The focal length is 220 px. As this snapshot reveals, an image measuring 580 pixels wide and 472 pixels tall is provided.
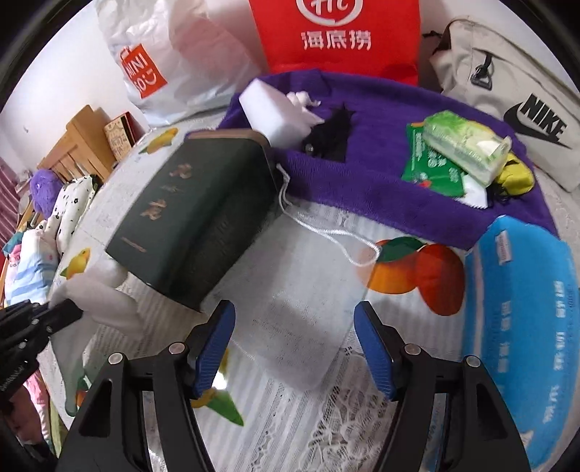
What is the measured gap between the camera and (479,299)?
9.8 cm

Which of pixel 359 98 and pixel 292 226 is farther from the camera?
pixel 359 98

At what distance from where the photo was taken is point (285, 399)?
111mm

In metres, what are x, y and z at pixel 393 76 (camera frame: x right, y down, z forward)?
(0.133, -0.230, 0.213)

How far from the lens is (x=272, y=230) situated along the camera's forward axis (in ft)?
0.55

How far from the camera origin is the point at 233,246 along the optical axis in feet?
0.46

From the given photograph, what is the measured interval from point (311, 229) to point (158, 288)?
11.0cm

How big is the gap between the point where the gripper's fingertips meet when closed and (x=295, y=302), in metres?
0.01

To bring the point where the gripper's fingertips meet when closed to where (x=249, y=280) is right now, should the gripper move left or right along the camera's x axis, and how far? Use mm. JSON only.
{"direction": "left", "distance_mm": 33}

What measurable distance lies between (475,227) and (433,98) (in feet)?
0.68

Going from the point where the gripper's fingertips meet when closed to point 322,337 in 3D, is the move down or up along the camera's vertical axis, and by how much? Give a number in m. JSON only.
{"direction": "down", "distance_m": 0.018}

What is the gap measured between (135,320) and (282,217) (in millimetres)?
136

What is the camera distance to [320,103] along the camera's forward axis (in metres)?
0.25

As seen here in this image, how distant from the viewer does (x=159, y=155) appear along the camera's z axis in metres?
0.27

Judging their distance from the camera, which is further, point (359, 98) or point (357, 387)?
point (359, 98)

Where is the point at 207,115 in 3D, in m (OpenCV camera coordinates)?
(-0.143, -0.216, 0.302)

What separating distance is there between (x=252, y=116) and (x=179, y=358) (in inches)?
7.24

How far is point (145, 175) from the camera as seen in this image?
25.1 centimetres

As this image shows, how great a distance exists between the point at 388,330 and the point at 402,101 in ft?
0.94

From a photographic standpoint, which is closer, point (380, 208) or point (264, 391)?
point (264, 391)

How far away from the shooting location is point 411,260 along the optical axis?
5.52 inches

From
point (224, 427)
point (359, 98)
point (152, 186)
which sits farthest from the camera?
point (359, 98)

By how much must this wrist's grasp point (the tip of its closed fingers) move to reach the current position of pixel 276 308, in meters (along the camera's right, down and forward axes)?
(-0.013, 0.003, 0.011)

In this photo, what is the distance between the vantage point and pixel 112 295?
0.347 ft

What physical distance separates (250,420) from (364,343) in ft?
0.28

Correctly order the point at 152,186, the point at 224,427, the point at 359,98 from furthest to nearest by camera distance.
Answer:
the point at 359,98, the point at 152,186, the point at 224,427

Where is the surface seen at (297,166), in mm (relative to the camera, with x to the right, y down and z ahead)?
(2, -58, 154)
